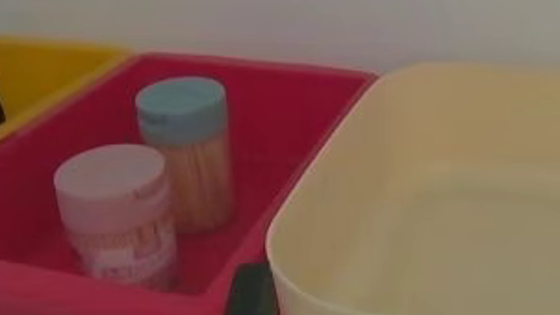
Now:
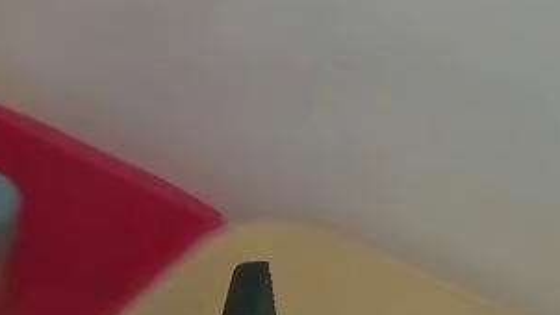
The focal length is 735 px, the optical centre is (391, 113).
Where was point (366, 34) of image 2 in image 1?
out of view
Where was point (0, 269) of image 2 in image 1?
[227, 147]
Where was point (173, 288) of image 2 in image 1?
[362, 119]
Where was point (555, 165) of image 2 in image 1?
out of view
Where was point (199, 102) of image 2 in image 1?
[326, 9]
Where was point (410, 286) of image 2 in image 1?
[546, 84]
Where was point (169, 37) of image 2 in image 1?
out of view
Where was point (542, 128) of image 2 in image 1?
out of view
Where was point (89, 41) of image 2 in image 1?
out of view
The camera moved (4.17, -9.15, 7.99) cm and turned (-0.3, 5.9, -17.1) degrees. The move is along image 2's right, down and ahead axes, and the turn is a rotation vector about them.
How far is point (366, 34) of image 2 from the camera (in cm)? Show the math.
In image 1: out of view, so can't triangulate
Depth by eye ≈ 40.6 cm
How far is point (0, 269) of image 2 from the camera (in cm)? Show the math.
In image 1: (227, 147)
Lens distortion: small
Without the rotation = (227, 147) rotated by (0.3, -5.9, 17.1) degrees = (144, 82)
Shift in y = 82 - 269 = -187 px
Pixels from centre = 82 - 113 = -31 px
Depth = (focal length * move down - pixels from centre * move ahead) / shift = (735 * (-9.15) - (-31) * 7.99) / (-187) = (-6725.25 - (-247.69)) / (-187) = -6477.56 / (-187) = 34.6 cm
